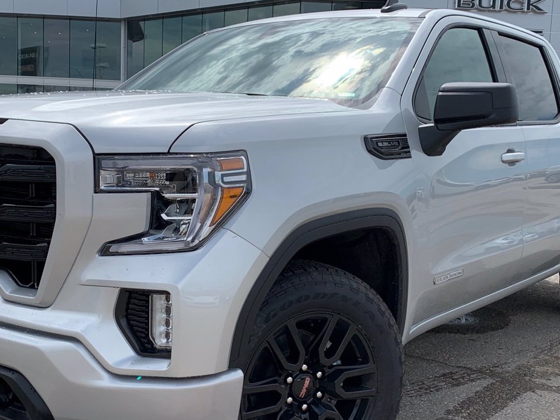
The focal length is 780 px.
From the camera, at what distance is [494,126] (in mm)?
3848

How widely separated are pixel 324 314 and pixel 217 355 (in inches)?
20.3

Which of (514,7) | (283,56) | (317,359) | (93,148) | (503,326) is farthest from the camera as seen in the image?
(514,7)

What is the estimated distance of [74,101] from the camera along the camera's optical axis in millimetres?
2698

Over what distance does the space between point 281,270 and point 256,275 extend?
147mm

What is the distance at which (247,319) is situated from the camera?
7.62ft

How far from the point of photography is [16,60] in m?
38.3

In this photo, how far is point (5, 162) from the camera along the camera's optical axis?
7.69 feet

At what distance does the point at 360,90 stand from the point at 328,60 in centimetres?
36

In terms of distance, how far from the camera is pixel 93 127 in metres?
2.26

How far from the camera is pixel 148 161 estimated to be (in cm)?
225

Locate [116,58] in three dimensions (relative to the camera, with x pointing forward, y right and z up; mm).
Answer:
(38544, -8077, 7479)

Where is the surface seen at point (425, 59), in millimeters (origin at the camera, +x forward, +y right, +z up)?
(3410, 623, 646)

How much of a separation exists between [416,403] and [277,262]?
1.75m

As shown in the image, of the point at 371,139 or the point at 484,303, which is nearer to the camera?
the point at 371,139

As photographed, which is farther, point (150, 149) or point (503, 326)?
point (503, 326)

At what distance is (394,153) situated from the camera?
2991mm

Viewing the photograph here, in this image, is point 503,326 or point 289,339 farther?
point 503,326

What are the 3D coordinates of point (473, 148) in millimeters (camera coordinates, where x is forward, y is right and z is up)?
(3527, 857, 270)

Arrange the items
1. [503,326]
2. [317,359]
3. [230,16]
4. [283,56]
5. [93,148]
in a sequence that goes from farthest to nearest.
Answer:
[230,16] → [503,326] → [283,56] → [317,359] → [93,148]

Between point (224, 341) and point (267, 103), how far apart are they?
0.99 m

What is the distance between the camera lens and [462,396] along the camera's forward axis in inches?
156

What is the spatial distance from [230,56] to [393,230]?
142 centimetres
